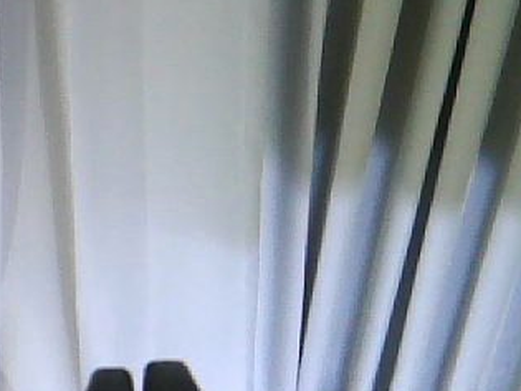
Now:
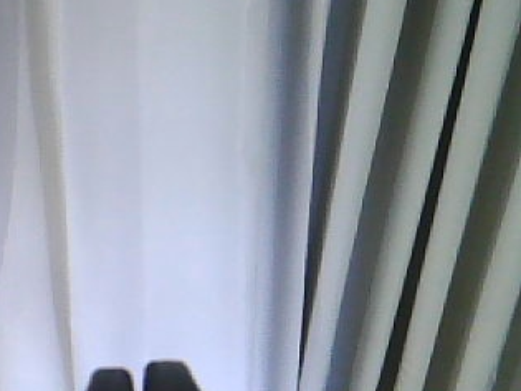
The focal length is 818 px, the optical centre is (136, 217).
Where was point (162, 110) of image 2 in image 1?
[167, 99]
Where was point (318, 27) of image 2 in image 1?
[318, 19]
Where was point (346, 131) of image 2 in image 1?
[346, 121]
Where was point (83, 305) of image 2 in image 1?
[89, 289]
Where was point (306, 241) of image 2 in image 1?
[307, 229]
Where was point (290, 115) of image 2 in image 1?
[291, 105]
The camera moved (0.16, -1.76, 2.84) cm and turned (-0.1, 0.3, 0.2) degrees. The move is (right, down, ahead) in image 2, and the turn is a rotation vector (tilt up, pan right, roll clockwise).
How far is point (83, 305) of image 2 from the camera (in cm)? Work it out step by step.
Match in image 1: (89, 289)
Lens distortion: small
Corrected for the turn = (89, 289) rotated by (0.1, -0.3, -0.2) degrees = (85, 288)
Shift in y = 288 - 305 = -17 px
Pixels from centre = 288 - 217 = 71 px
Depth = (focal length * move down - pixels from centre * move ahead) / shift = (818 * (-1.76) - 71 * 2.84) / (-17) = (-1439.68 - 201.64) / (-17) = -1641.32 / (-17) = 96.5 cm
